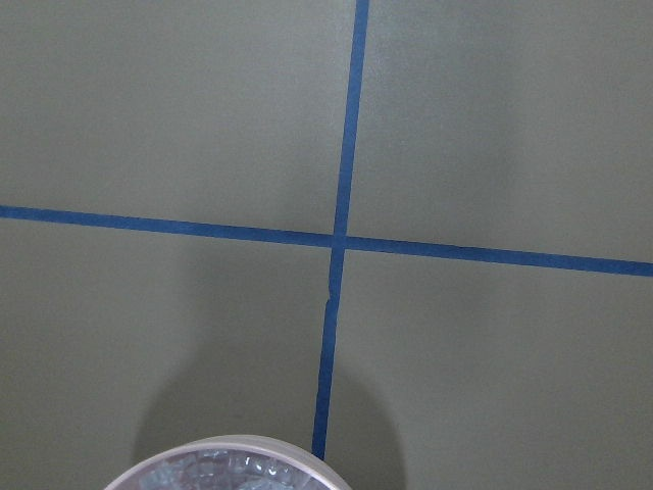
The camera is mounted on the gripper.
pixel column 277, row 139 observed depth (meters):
0.367
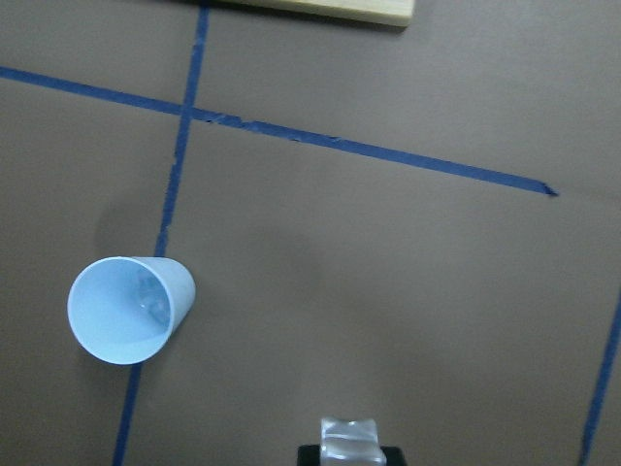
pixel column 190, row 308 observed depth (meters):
0.398
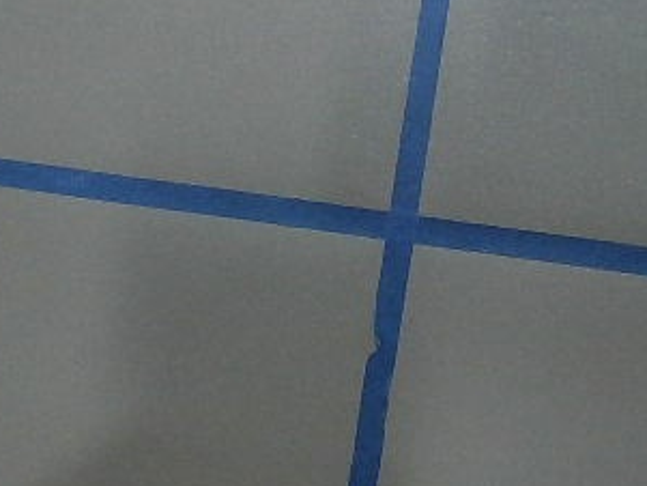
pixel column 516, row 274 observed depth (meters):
0.338
